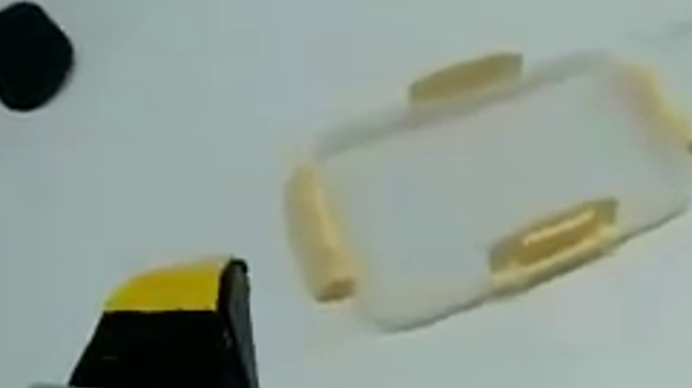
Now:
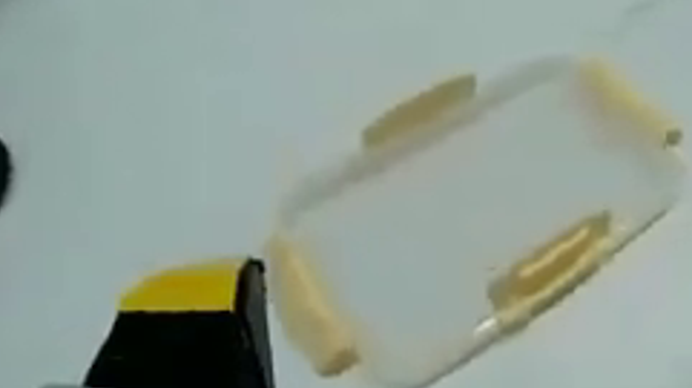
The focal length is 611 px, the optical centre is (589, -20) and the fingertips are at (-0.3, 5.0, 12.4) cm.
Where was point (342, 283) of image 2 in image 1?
[356, 221]
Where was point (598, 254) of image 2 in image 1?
[605, 239]
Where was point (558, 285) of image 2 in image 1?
[559, 260]
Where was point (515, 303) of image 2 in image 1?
[514, 268]
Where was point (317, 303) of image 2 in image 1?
[328, 233]
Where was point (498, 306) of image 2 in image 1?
[496, 267]
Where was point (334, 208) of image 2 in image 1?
[365, 154]
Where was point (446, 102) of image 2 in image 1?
[491, 75]
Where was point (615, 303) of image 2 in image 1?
[619, 287]
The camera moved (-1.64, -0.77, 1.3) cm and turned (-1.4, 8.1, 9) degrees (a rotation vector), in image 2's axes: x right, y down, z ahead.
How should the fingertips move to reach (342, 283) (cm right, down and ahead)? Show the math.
Same point in image 1: (356, 221)
Lens distortion: too large to triangulate
Depth ≈ 22.6 cm
Right of the camera ≈ -10.7 cm
Down from the camera ≈ 13.1 cm
Offset = (right, down, depth) − fingertips = (-10.7, 13.1, 22.6) − (-0.3, 5.0, 12.4) = (-10.4, 8.1, 10.2) cm
Between the fingers? no
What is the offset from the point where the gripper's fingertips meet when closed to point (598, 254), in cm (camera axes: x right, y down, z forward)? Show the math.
Same point in image 1: (605, 239)
Lens distortion: significant, but it mostly cancels in the depth
Without the rotation = (605, 239) rotated by (1.4, -8.1, -9) degrees = (558, 223)
Parallax in x = 558 − 598 = -40 px
Pixels from centre = 558 − 589 = -31 px
Depth = (focal length × move right − pixels from centre × move ahead) / parallax = (611 × (-1.64) − (-31) × 1.3) / (-40) = (-1002.04 − (-40.3)) / (-40) = -961.74 / (-40) = 24.0 cm
Right of the camera ≈ 0.4 cm
Down from the camera ≈ 11.6 cm
Offset = (right, down, depth) − fingertips = (0.4, 11.6, 24.0) − (-0.3, 5.0, 12.4) = (0.7, 6.6, 11.6) cm
Between the fingers? no
